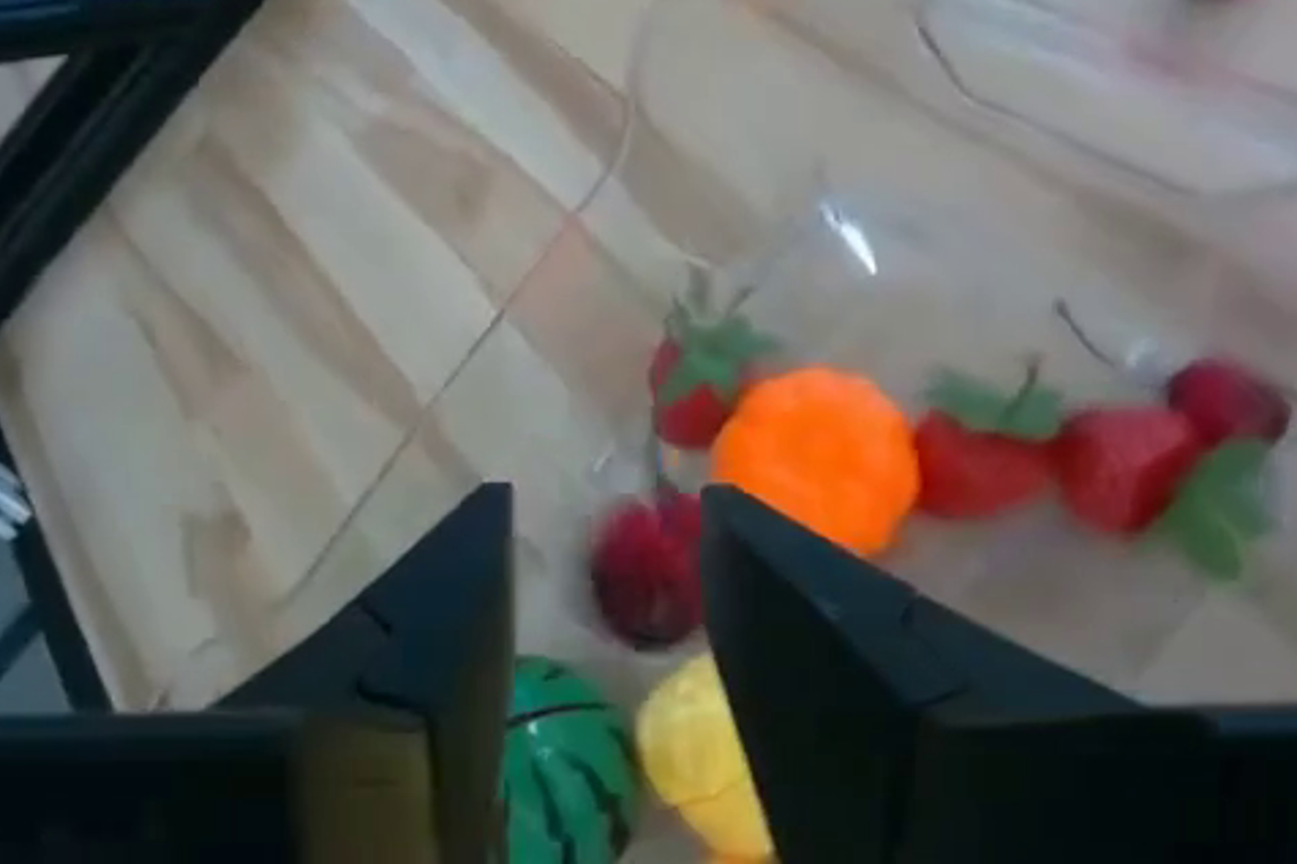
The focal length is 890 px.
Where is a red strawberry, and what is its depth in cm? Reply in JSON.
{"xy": [1126, 453], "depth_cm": 20.1}
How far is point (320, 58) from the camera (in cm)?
41.0
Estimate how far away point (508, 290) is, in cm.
32.8
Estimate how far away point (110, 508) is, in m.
0.396
